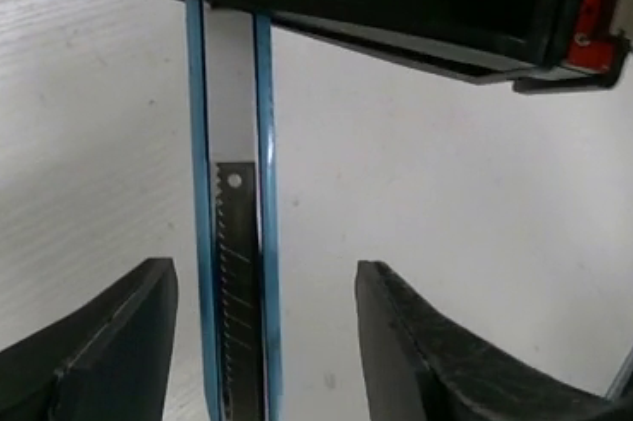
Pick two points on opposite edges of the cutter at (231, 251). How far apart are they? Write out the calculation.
Physical span: about 1.7 cm
Edges: (199, 253), (276, 250)
Span in pixels = sqrt((276 - 199)^2 + (253 - 250)^2) = 77 px
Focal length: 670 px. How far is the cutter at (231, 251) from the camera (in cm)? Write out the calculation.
Depth = focal length * physical span / span in pixels = 670 * 1.7 / 77 = 14.8 cm
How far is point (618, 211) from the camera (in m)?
0.530
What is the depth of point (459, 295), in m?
0.381
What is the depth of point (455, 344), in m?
0.093
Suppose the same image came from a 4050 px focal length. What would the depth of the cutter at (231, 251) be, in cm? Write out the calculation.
Depth = focal length * physical span / span in pixels = 4050 * 1.7 / 77 = 89.4 cm
